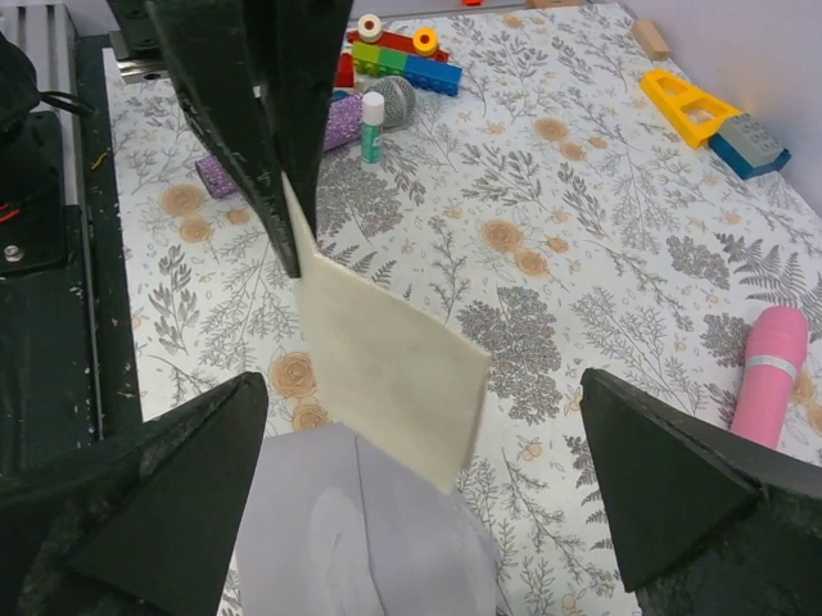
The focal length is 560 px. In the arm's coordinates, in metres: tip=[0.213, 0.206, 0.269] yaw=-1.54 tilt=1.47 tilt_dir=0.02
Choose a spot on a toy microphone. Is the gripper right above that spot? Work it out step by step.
Toy microphone: pixel (773, 345)
Where the gripper would land: (382, 565)
Gap right in the picture: about 0.313 m
Gap up in the picture: about 0.166 m
Picture right, in the arm's axes = (cos(yaw), sin(yaw)) = (cos(-1.54), sin(-1.54)) = (0.031, -1.000)
Picture up, in the arm's axes = (-sin(yaw), cos(yaw)) = (1.000, 0.031)
Move = gap right * picture right + gap up * picture up = 0.313 * (0.031, -1.000) + 0.166 * (1.000, 0.031) = (0.176, -0.308) m
New position = tip + move = (0.213, 0.206) + (0.176, -0.308) = (0.389, -0.102) m
Distance to move = sqrt(0.176^2 + (-0.308)^2) = 0.355 m
Lined up (within 0.02 m)? 0.355 >= 0.02, so no
